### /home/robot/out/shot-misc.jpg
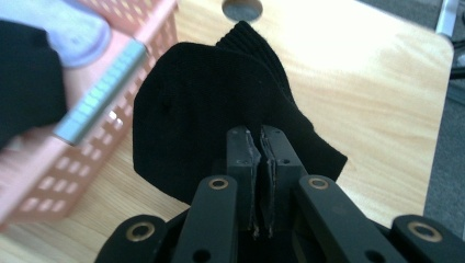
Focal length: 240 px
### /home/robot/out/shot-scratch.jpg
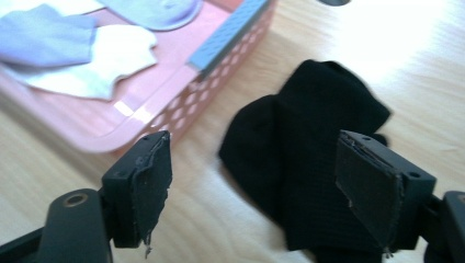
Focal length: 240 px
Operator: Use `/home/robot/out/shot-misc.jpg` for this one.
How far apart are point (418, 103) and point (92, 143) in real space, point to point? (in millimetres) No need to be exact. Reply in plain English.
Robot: My estimate is 321 mm.
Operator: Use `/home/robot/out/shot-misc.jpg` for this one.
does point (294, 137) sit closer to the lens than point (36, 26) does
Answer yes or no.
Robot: yes
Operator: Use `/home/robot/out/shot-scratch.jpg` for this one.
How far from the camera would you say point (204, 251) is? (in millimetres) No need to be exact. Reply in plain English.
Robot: It's 168 mm away.
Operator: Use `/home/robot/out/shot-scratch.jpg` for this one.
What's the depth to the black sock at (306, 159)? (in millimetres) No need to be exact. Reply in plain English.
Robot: Its depth is about 184 mm.
